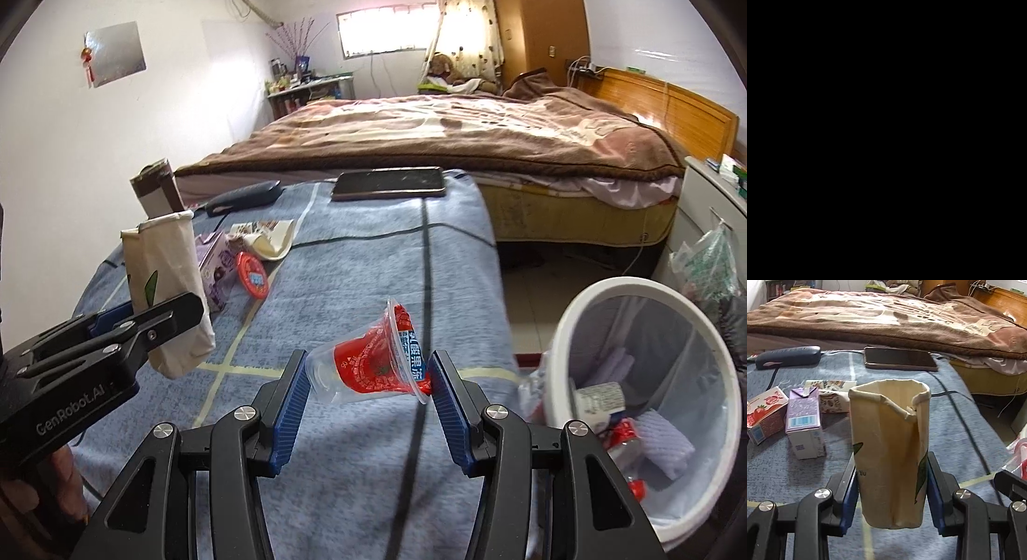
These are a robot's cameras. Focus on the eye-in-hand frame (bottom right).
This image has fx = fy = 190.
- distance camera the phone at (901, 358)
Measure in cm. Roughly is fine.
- around 41 cm
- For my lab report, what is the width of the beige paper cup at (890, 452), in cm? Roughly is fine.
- around 4 cm
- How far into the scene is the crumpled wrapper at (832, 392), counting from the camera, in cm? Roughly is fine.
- around 24 cm
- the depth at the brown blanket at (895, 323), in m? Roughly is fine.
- around 0.90 m
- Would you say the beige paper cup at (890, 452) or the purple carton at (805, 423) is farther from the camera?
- the purple carton
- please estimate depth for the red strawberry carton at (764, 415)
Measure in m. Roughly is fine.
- around 0.20 m
